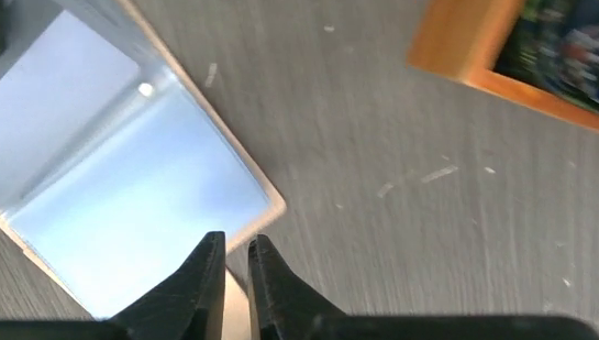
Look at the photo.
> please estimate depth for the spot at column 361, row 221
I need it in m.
0.228 meters
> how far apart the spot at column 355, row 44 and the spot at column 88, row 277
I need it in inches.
6.0 inches
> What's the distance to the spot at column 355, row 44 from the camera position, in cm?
20.0 centimeters
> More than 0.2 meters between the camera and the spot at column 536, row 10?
Nope
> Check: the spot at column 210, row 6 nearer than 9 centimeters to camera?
Nope
